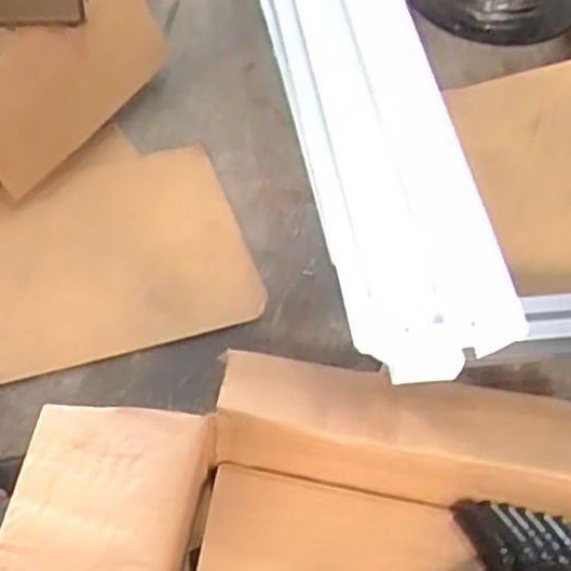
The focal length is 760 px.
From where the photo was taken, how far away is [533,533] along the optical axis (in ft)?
2.091

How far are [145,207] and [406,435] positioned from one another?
41.8cm

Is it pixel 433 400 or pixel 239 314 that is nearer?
pixel 433 400

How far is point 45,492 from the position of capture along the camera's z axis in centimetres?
53.8

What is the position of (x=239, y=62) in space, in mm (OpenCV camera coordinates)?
(-64, -297, 1017)

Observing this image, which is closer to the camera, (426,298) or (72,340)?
(426,298)

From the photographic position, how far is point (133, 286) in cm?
78.2

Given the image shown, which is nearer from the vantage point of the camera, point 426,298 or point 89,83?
point 426,298

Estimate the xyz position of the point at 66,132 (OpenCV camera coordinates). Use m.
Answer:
(-0.260, -0.182, 0.879)

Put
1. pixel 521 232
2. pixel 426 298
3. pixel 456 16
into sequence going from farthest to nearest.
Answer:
1. pixel 456 16
2. pixel 521 232
3. pixel 426 298

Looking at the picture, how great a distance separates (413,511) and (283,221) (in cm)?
36.6

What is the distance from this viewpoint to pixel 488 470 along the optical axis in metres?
0.595

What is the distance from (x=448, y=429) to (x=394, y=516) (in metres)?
0.095

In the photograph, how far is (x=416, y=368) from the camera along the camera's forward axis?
59.2 centimetres

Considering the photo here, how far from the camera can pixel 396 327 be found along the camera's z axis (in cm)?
56.1

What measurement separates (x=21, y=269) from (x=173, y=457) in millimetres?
349

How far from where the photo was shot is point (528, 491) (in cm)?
61.8

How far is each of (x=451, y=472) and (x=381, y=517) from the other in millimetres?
86

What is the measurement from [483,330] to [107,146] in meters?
0.524

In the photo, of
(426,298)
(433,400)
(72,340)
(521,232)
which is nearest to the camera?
(426,298)

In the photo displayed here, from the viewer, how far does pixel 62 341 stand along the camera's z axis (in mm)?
736

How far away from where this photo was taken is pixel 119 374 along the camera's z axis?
73.5 cm

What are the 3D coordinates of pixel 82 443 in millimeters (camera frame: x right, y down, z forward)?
(-155, 121, 560)
